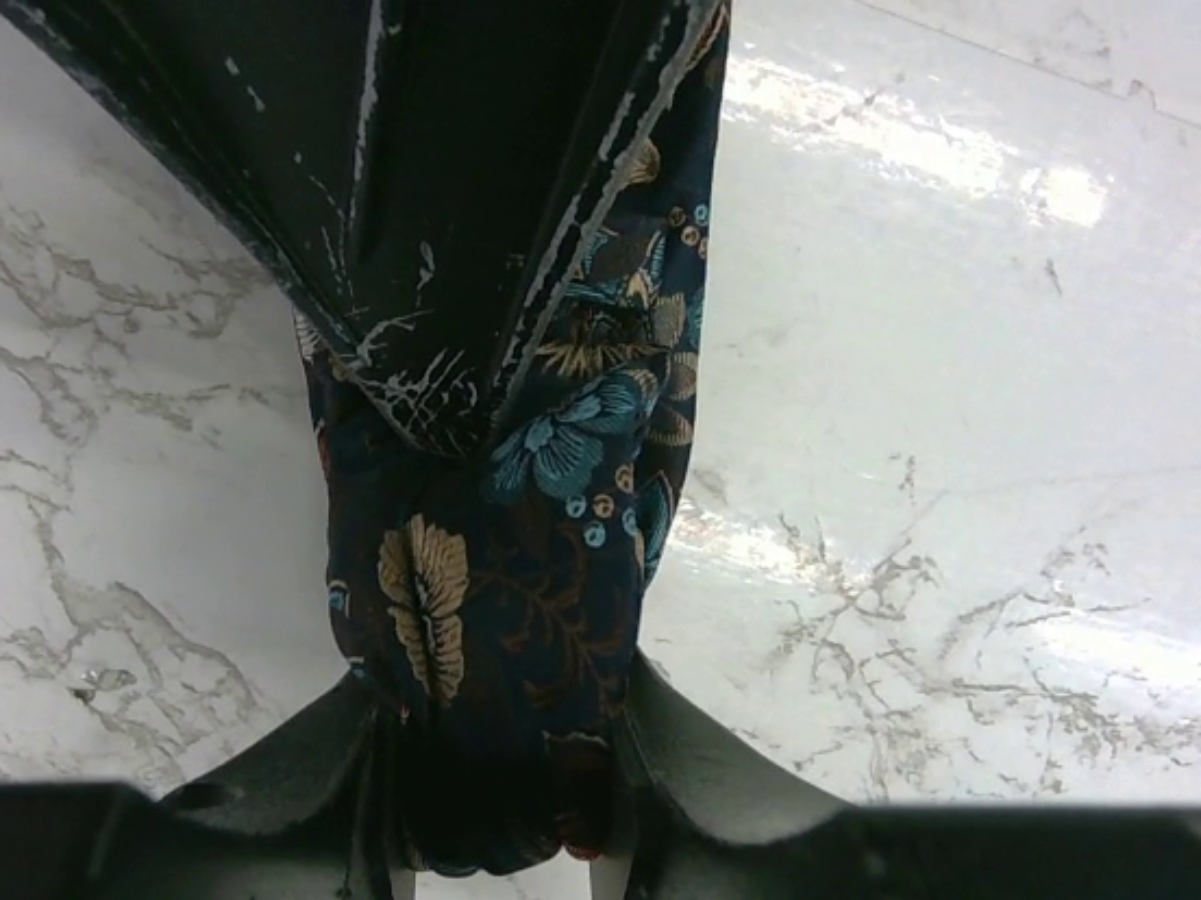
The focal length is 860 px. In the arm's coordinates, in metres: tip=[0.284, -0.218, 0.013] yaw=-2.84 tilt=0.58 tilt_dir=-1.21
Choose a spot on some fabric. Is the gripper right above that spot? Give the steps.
Fabric: pixel (488, 577)
Spot straight below the gripper: (507, 631)
Error right in the image: about 0.000 m
Error up in the image: about 0.025 m
Image right, in the arm's axes = (cos(yaw), sin(yaw)) = (cos(-2.84), sin(-2.84)) = (-0.955, -0.297)
Image up, in the arm's axes = (-sin(yaw), cos(yaw)) = (0.297, -0.955)
Move = error right * image right + error up * image up = 0.000 * (-0.955, -0.297) + 0.025 * (0.297, -0.955) = (0.007, -0.024) m
Goal = tip + move = (0.284, -0.218) + (0.007, -0.024) = (0.291, -0.242) m
Distance to move = sqrt(0.007^2 + (-0.024)^2) = 0.025 m
Lined up (within 0.02 m)? 0.025 >= 0.02, so no
